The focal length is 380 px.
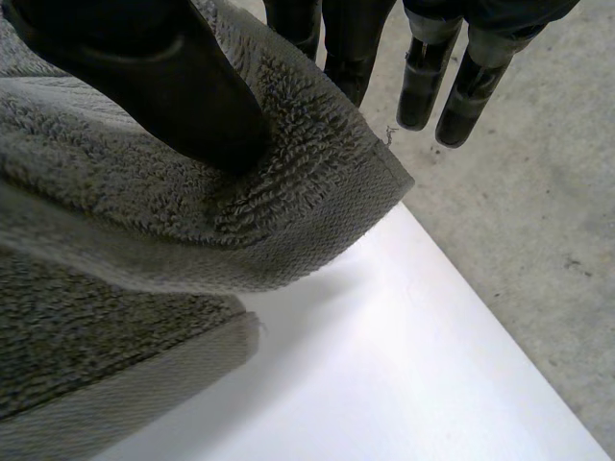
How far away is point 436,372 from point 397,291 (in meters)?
0.074

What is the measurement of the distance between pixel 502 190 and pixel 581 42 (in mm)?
175

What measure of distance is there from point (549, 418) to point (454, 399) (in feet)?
0.518

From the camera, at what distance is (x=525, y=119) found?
1.446 ft

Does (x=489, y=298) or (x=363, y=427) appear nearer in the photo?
(x=363, y=427)

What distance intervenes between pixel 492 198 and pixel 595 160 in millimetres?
108

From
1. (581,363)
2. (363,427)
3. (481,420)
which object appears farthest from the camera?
(581,363)

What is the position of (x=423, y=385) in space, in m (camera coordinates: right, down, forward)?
(0.093, 0.124, 0.294)

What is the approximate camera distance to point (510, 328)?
46.1 cm

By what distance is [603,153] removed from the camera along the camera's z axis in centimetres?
40.4

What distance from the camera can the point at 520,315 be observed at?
456 mm

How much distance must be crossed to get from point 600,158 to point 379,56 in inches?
11.74

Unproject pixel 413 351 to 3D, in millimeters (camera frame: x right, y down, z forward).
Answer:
(90, 102, 310)

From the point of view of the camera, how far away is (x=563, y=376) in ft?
1.430

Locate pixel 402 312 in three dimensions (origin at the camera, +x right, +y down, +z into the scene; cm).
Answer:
(8.5, 7.4, 33.0)

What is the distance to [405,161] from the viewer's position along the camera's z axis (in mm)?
518

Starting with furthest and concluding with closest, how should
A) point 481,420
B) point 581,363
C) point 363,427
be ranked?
point 581,363 → point 481,420 → point 363,427

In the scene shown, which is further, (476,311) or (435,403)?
(476,311)

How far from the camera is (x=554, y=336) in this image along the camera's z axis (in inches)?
17.25

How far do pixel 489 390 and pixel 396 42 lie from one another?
43.9 centimetres

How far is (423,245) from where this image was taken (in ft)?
1.505

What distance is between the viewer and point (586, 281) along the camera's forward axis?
42.0cm

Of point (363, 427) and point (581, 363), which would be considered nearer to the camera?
point (363, 427)
